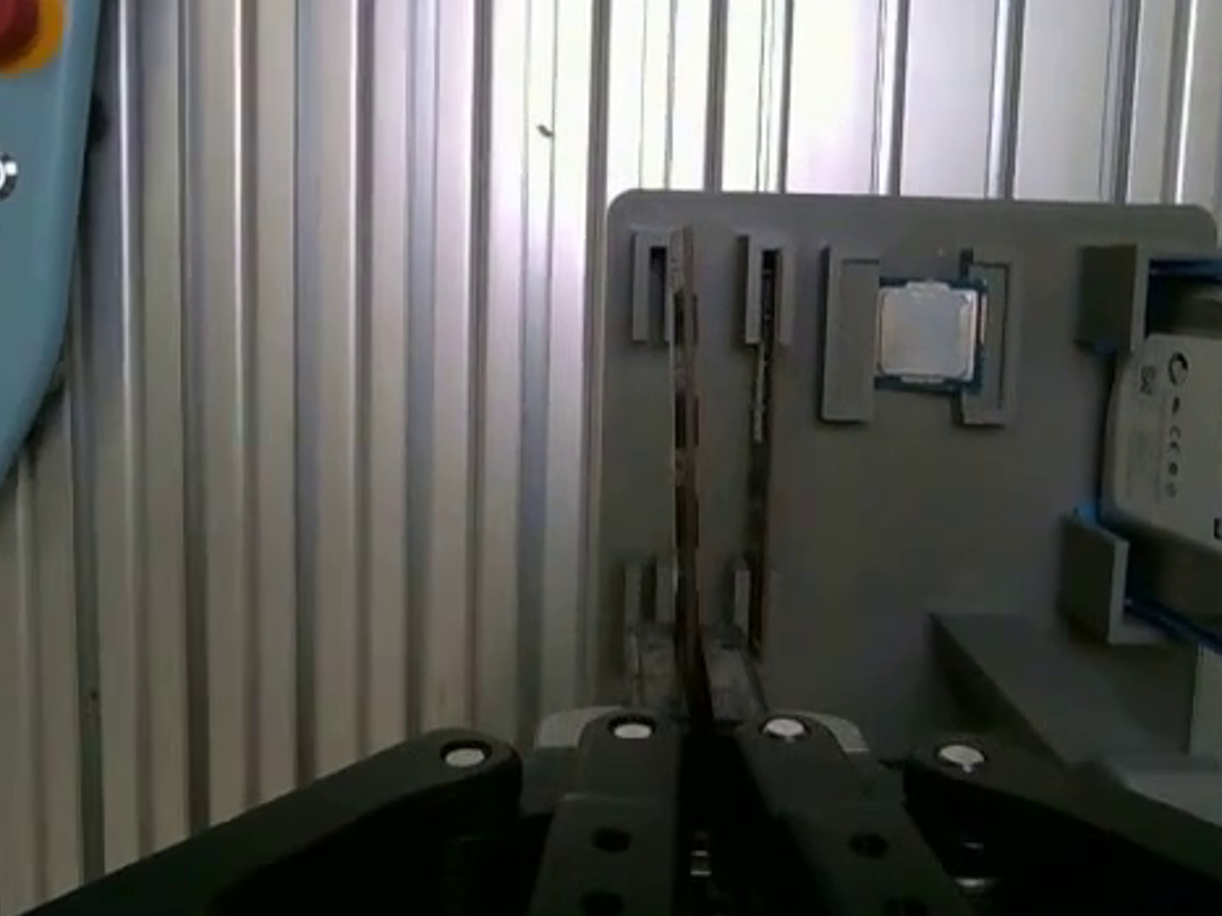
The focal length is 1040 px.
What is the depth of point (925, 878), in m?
0.081
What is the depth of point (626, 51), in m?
0.347
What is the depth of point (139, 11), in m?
0.346
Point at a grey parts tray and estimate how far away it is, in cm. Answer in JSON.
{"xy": [911, 503], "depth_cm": 35.3}
